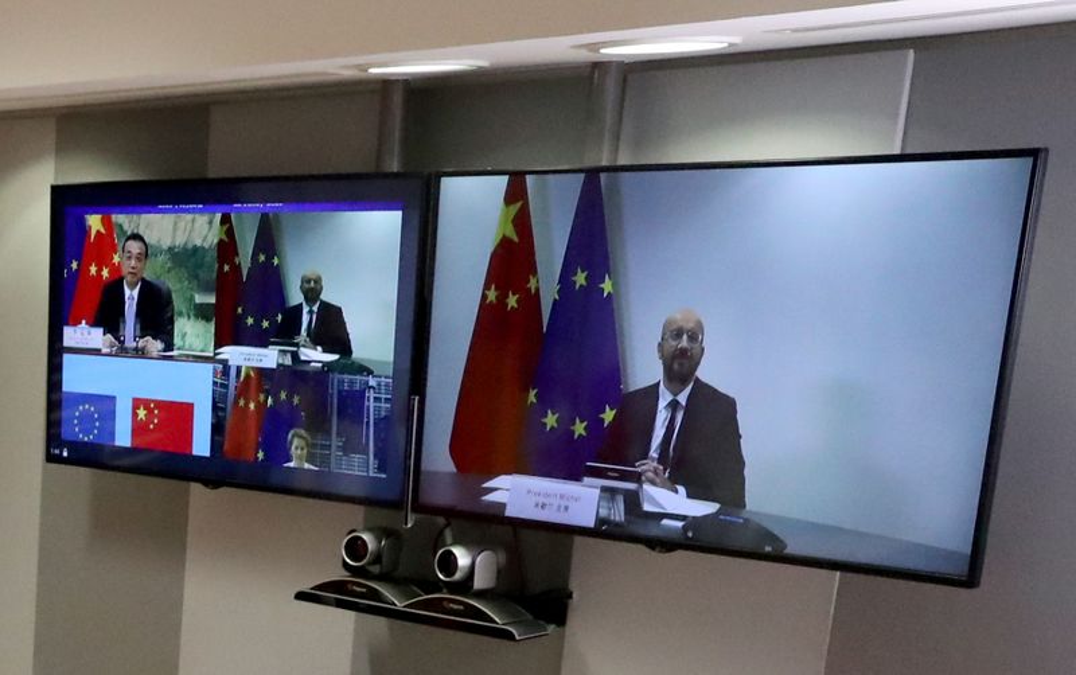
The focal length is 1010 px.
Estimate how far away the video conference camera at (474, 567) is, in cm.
238.3
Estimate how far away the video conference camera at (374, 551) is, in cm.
254.5
